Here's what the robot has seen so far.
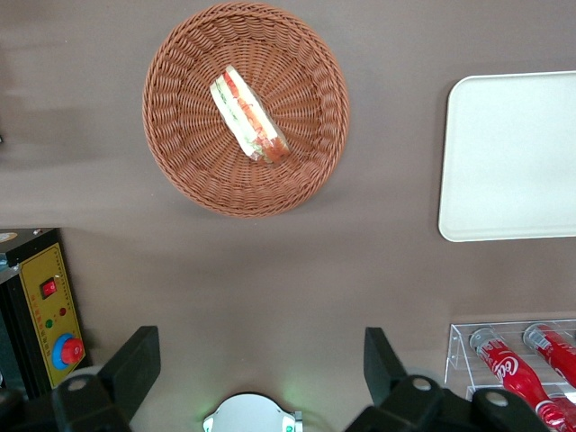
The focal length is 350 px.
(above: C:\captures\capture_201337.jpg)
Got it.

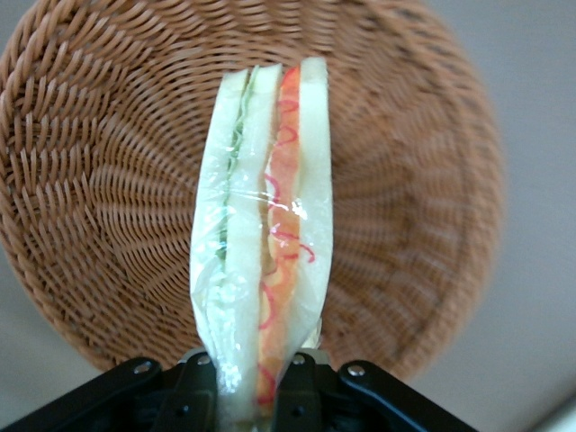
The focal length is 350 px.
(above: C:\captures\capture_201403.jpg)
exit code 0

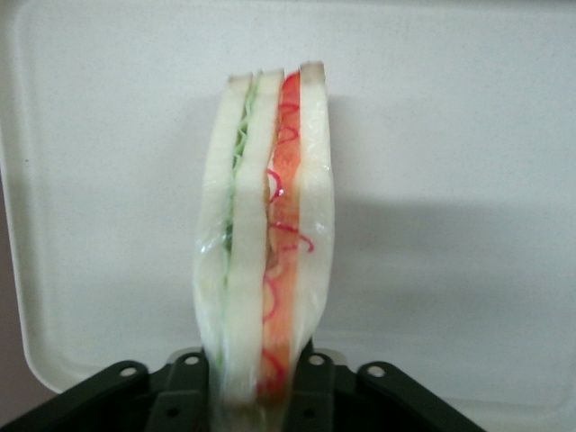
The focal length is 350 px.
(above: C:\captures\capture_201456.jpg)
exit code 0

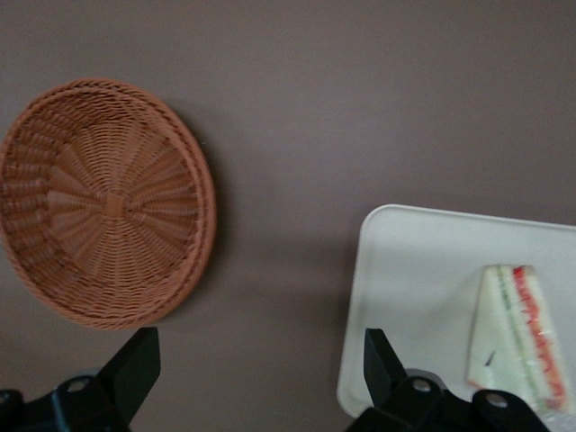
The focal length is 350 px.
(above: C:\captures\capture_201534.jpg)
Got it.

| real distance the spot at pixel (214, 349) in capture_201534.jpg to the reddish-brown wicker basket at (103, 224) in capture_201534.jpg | 0.22 m. |
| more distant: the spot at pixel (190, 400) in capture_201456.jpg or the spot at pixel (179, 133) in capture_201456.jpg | The spot at pixel (179, 133) in capture_201456.jpg. |
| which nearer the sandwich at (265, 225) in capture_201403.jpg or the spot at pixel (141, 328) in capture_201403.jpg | The sandwich at (265, 225) in capture_201403.jpg. |
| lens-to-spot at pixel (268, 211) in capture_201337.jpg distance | 0.53 m. |
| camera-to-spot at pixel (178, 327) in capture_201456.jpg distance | 0.24 m. |
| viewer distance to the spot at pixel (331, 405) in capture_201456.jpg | 0.09 m. |
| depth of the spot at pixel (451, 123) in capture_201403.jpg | 0.18 m. |
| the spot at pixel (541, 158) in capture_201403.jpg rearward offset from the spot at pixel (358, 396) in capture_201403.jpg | 0.12 m. |
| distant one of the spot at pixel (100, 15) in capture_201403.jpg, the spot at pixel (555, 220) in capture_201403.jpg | The spot at pixel (555, 220) in capture_201403.jpg. |
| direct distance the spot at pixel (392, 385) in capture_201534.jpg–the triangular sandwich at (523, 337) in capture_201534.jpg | 0.29 m. |
